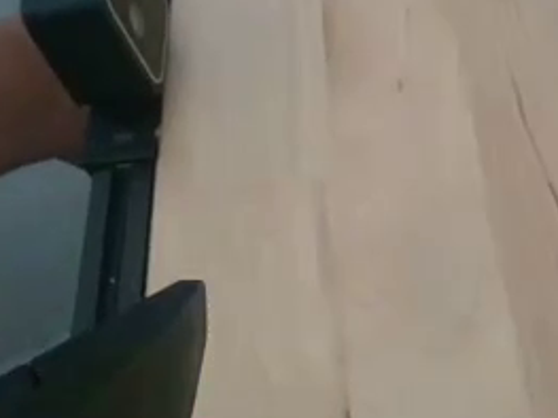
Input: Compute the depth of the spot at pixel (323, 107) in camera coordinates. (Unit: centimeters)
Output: 23.0
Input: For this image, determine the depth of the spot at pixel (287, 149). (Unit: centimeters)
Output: 22.4
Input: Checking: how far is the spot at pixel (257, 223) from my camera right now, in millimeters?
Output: 213
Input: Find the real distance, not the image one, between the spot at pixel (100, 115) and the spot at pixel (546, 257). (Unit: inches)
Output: 5.9
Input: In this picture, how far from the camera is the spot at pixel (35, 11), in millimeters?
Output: 198
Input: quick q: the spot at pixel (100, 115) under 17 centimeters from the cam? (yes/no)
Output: No.
